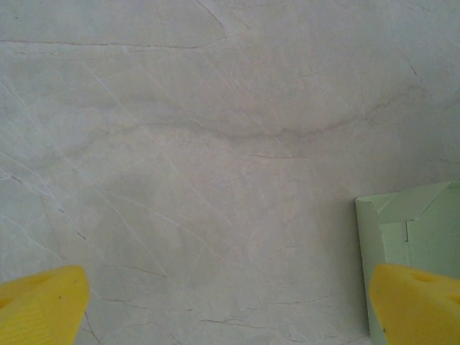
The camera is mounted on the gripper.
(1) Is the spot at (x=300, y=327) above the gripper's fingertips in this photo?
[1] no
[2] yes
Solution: [1] no
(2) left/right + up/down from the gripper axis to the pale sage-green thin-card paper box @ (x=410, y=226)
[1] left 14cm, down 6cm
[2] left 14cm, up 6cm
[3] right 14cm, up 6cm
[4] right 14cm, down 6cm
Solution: [4] right 14cm, down 6cm
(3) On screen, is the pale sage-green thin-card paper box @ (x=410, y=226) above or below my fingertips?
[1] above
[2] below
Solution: [1] above
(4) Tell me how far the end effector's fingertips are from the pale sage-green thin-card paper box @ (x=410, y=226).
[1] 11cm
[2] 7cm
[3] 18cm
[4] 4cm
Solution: [3] 18cm
